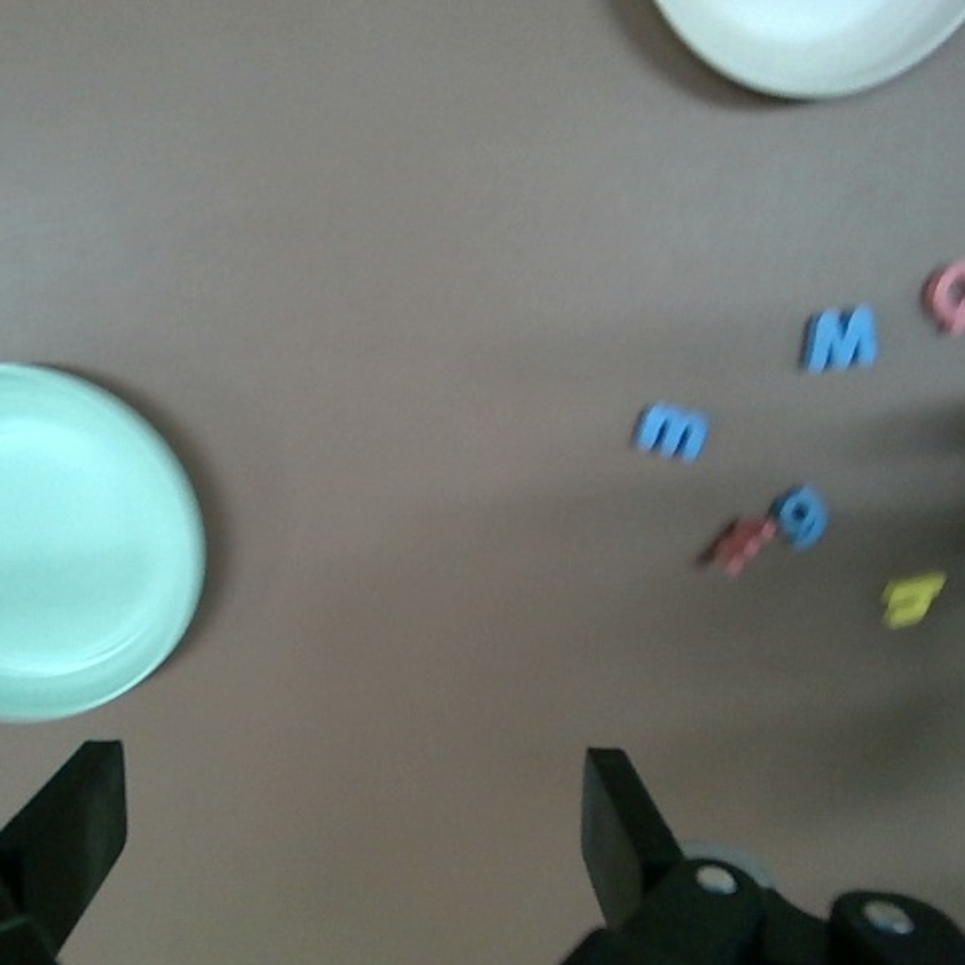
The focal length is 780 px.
To set a sponge in the opposite half of the image from the blue letter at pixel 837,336, should the robot put it in the right or left half?
=> left
From the camera's view, if a tape measure were pulled out from the gripper to reach the blue letter, which way would it extend, right or left?
=> right
Which side of the pale mint-green round plate at pixel 7,523 do I nudge, right or left, so it ends up farther from the middle of the image?
=> right
